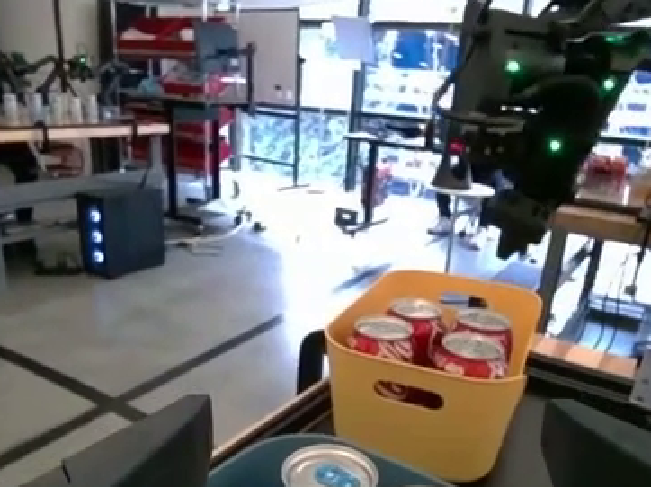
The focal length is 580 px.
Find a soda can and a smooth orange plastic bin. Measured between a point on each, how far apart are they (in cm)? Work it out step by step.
Soda can: pixel (479, 320), depth ≈ 57.0 cm
Smooth orange plastic bin: pixel (443, 439), depth ≈ 50.0 cm
Offset in the image plane ≈ 11.4 cm
Depth offset = 57.0 − 50.0 = 7.0 cm
Total distance = √(offset in the image plane² + depth offset²) = √(11.4² + 7.0²) = 13.4 cm
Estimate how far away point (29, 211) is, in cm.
348.9
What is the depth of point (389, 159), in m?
4.288
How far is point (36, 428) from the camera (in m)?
1.989
